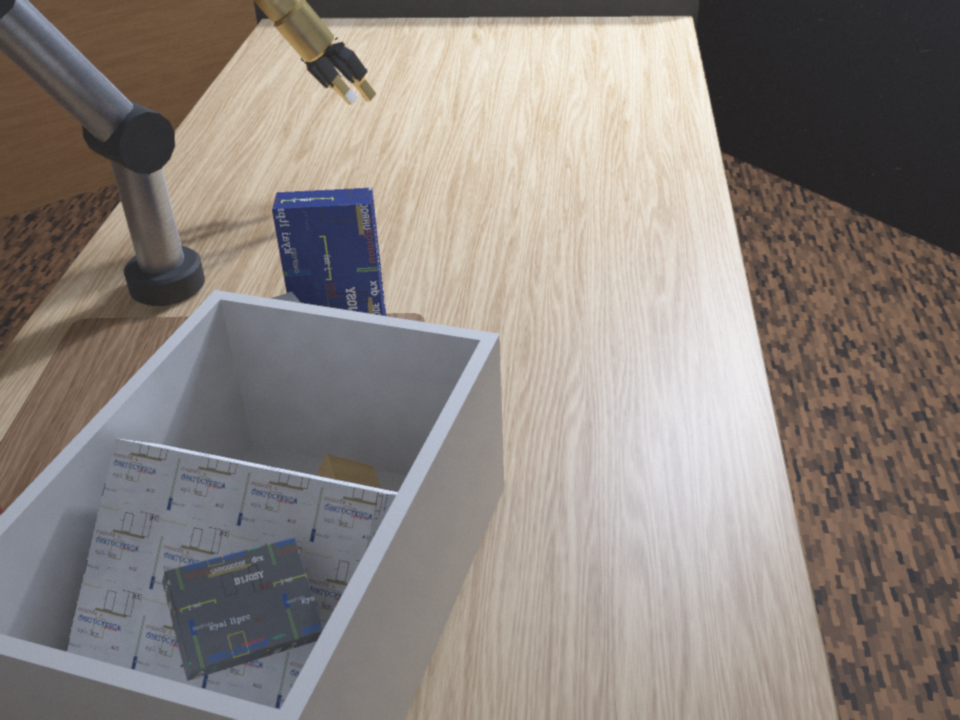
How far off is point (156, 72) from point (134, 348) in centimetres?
248.9

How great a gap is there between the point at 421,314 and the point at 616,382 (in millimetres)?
245

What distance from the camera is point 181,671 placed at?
71.5 cm

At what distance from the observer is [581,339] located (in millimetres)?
1119

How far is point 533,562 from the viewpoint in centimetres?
86.6

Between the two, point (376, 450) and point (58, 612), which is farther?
point (376, 450)

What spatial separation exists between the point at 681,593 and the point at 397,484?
27.1cm

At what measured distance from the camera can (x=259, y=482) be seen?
72.3cm

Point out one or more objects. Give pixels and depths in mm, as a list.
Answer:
- box (241, 607): 656 mm

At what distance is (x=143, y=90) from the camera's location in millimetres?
3354

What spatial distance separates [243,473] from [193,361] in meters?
0.178

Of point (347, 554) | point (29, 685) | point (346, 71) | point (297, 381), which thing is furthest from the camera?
point (346, 71)

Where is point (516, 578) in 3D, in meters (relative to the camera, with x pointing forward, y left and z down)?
(0.853, -0.030, 0.179)

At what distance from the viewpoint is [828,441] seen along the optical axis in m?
2.288

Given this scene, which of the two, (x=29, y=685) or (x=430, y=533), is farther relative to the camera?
(x=430, y=533)

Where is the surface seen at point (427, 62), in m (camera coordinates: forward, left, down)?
(1.794, 0.091, -0.514)

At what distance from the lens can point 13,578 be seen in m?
0.694

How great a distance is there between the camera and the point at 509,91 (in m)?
1.677
